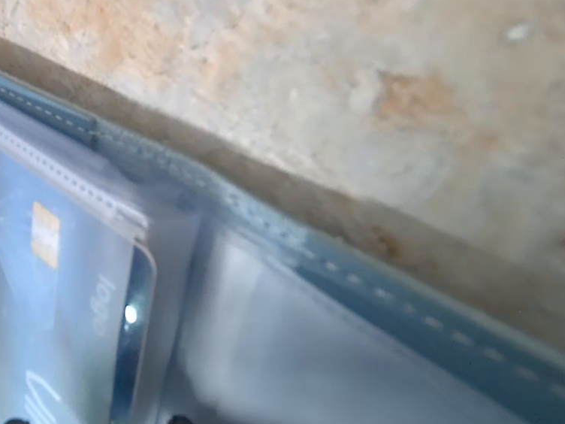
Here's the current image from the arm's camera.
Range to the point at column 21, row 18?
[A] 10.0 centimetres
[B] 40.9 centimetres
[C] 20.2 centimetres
A
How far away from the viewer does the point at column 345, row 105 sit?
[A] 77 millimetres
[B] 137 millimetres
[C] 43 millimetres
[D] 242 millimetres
A
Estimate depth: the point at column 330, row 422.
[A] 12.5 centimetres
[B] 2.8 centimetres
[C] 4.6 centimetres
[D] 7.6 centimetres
D
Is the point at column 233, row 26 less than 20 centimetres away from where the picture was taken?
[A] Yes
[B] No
A
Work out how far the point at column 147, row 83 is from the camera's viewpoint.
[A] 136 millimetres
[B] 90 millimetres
B
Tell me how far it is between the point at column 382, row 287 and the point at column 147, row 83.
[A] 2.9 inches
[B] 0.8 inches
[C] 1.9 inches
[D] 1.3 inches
C
